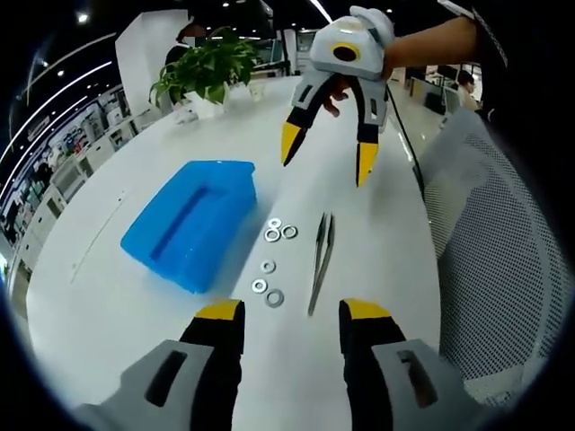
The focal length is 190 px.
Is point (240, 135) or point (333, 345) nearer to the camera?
point (333, 345)

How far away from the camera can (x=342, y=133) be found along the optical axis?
1.302 feet

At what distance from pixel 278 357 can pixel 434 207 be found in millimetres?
317

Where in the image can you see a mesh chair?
(503, 233)

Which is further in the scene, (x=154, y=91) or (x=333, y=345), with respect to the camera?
(x=154, y=91)

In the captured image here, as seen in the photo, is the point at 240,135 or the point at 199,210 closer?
the point at 199,210

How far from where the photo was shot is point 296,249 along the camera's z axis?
0.664 feet

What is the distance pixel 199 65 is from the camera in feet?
1.23

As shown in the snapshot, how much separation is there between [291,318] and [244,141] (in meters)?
0.38

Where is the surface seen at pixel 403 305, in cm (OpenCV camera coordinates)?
(10.8, 8.6, 14.5)

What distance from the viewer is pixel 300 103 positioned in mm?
185

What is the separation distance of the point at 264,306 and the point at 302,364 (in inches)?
2.53

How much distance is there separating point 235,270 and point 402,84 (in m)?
6.35

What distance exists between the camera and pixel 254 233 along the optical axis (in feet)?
0.72

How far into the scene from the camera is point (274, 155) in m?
0.34

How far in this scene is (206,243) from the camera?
164mm

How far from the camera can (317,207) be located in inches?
9.50

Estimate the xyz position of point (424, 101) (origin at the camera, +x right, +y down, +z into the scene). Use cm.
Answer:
(327.8, -283.1, 317.6)
